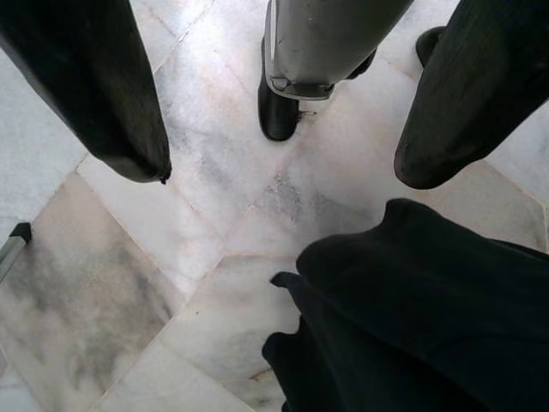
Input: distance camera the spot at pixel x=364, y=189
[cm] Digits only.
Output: 60.4
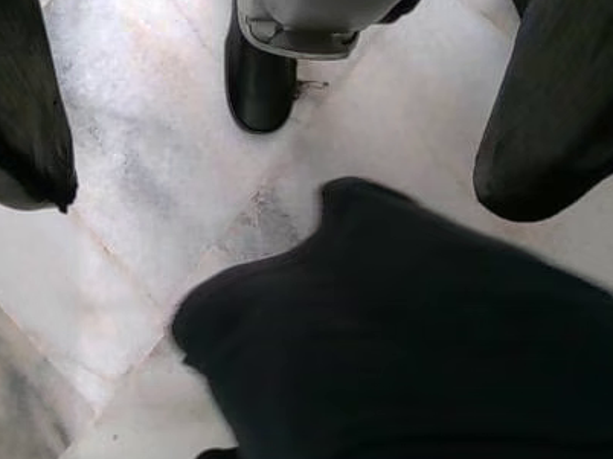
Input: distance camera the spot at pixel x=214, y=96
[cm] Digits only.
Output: 59.7
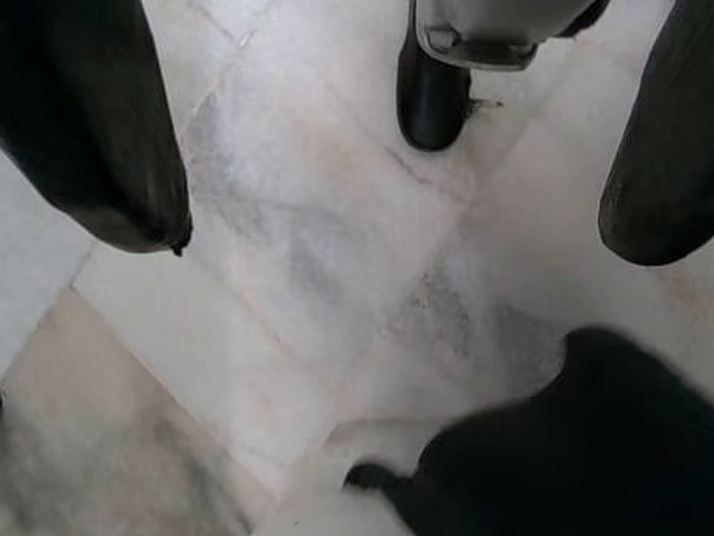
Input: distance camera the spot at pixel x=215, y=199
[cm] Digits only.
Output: 61.9
